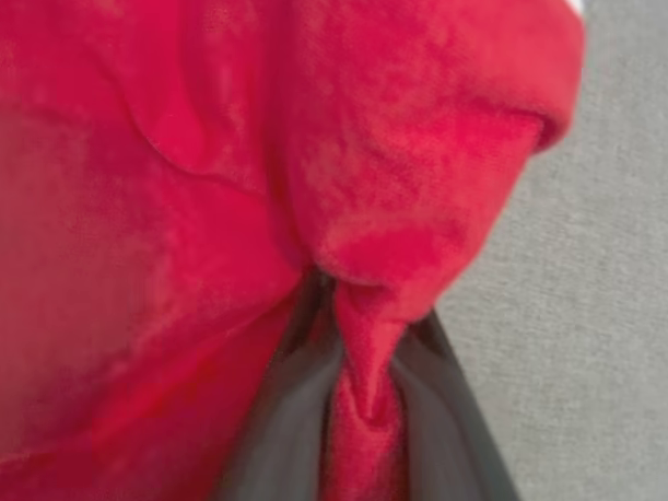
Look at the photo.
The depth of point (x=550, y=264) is 159 mm.
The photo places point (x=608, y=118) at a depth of 169 mm.
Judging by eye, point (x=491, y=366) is 148 mm from the camera.
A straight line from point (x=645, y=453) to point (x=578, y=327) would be 59 mm long.
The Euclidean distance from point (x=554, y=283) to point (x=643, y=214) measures 50 mm.
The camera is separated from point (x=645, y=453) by 180 mm.
